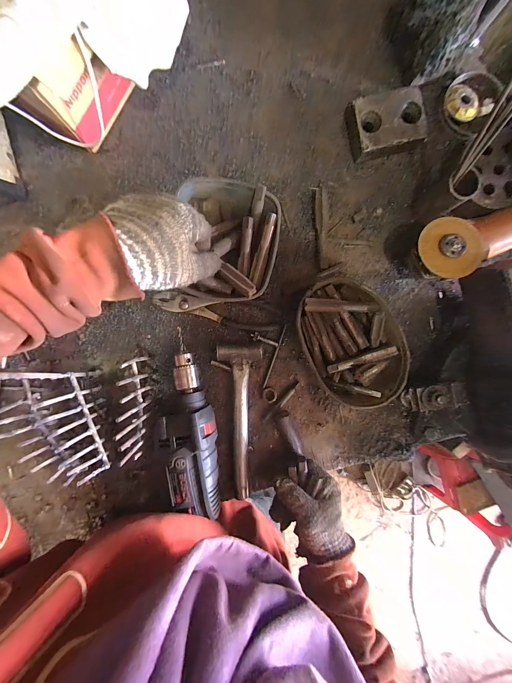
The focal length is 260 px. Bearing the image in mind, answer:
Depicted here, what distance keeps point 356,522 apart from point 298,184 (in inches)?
57.60

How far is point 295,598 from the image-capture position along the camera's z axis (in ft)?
0.754

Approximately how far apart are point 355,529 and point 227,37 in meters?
1.683

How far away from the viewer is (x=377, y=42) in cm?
37.6

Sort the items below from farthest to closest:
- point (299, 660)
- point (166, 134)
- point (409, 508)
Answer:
point (409, 508) → point (166, 134) → point (299, 660)

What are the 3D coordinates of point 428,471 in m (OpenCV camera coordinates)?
(0.855, 0.644, 1.268)

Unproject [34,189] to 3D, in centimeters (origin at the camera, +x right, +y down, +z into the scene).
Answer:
(-33.3, -22.8, 38.6)

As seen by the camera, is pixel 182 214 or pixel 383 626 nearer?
pixel 182 214

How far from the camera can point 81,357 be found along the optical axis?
407mm

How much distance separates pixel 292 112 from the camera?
391 mm

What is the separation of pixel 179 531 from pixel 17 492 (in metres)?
0.294

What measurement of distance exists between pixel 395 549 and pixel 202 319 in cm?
155.9

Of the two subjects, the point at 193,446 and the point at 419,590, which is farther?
the point at 419,590

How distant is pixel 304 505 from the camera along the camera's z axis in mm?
348

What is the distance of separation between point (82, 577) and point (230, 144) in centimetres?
52.1

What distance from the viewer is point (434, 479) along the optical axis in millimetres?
1253

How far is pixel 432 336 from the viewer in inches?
16.10

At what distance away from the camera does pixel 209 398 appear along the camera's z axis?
1.386 feet

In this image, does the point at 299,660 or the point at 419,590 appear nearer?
the point at 299,660

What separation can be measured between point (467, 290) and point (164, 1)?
50.9 centimetres

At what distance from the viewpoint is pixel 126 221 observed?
243mm

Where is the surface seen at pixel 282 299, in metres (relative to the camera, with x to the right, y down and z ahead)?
(0.044, -0.069, 0.419)

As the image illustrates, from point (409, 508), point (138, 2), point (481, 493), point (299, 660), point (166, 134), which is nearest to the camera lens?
point (299, 660)
